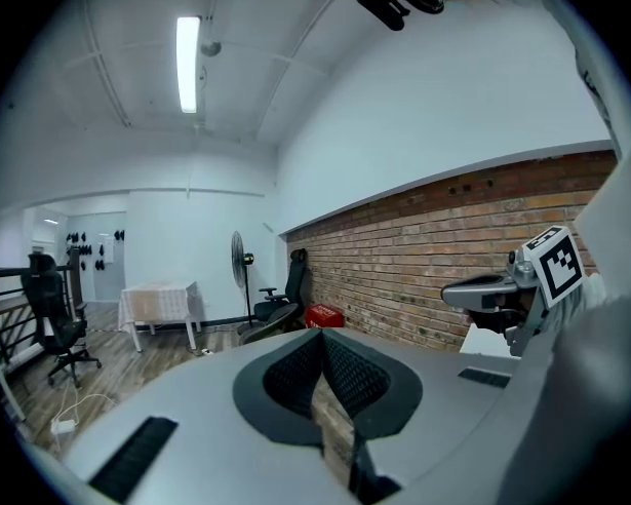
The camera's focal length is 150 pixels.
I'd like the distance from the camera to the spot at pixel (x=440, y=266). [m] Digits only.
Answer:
0.666
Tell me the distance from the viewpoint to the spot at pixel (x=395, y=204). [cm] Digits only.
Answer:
89.1
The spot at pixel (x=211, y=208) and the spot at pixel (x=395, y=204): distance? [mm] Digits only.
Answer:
2398
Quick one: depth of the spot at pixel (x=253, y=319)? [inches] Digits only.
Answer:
86.2
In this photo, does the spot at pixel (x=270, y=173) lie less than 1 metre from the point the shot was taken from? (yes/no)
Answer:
no
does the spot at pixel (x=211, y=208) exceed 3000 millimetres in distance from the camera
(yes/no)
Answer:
no
